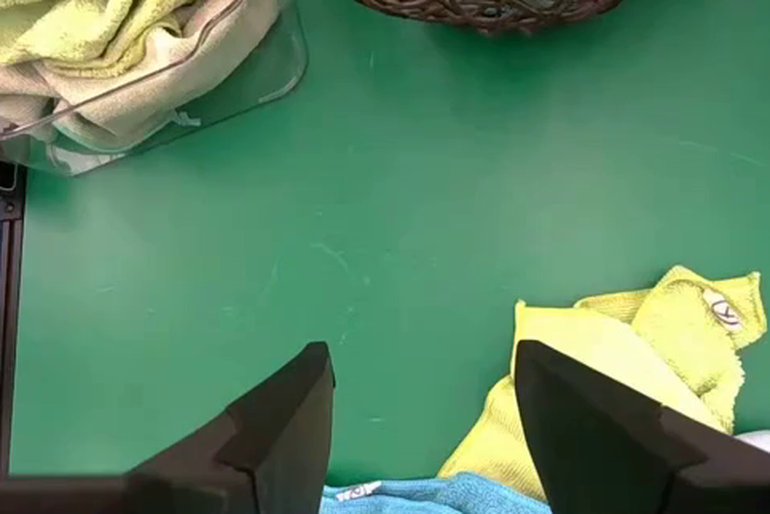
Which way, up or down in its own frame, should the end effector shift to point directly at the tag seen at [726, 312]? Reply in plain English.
To aim directly at the tag seen at [726, 312], the end effector must shift, in its own frame, down.
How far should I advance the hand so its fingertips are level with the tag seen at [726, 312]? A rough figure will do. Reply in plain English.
For the fingertips to be even with the tag seen at [726, 312], the arm must advance 16 cm.
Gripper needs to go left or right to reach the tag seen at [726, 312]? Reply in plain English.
Measured against the claw, the tag seen at [726, 312] lies right.
